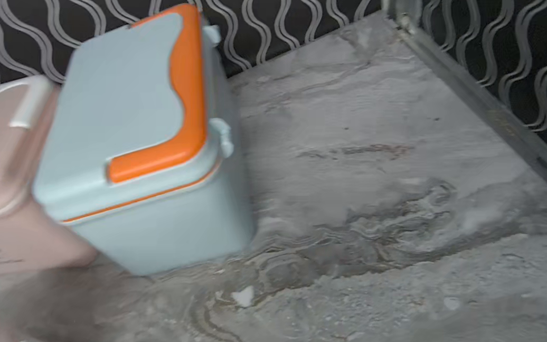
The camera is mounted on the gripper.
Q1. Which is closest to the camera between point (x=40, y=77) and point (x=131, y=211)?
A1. Point (x=131, y=211)

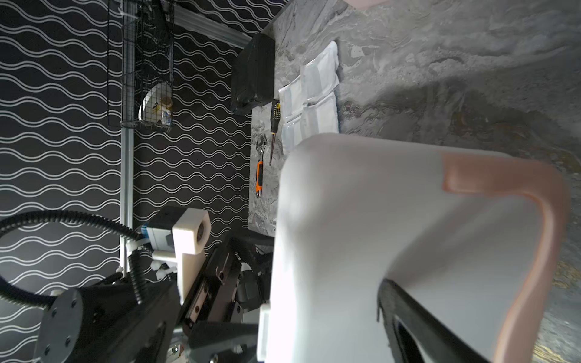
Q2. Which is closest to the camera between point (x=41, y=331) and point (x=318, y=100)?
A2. Point (x=41, y=331)

